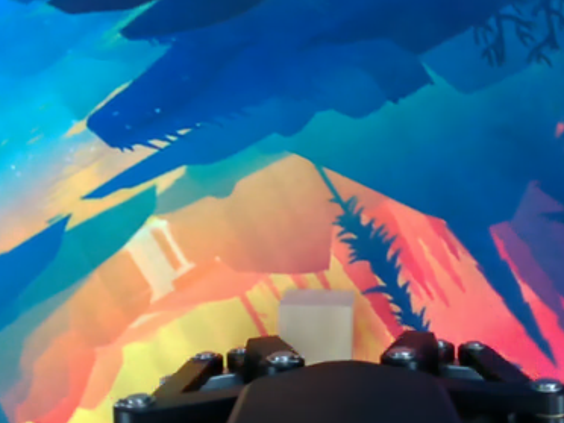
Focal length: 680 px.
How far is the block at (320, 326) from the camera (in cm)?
26.8
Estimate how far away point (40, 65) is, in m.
0.296
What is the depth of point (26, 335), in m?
0.299
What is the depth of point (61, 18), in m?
0.295
